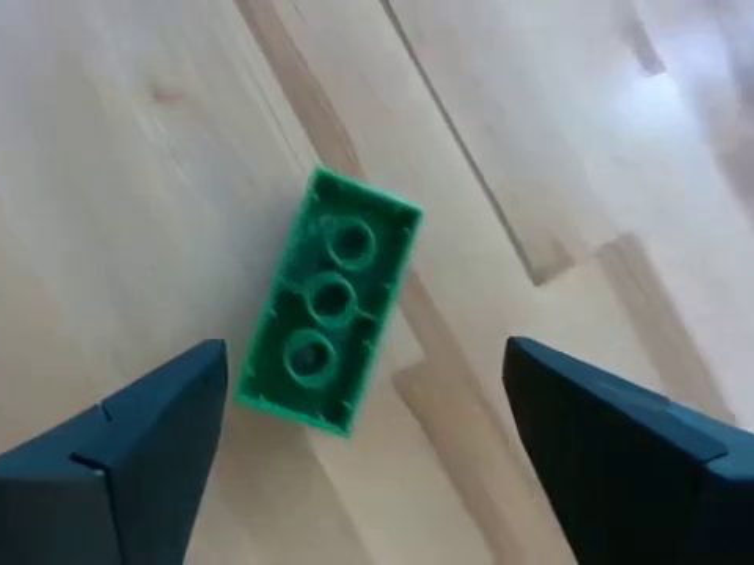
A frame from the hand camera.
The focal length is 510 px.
Relative to the gripper, the green brick at 332,302 is on the left.
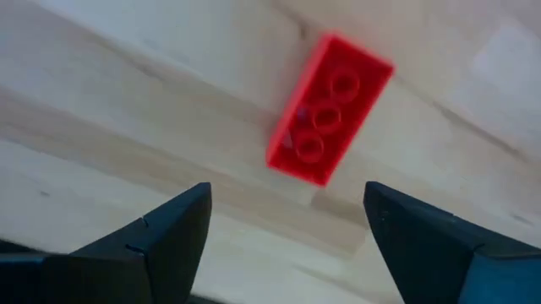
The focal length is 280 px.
Relative to the gripper, the red block at 329,110 is on the right.
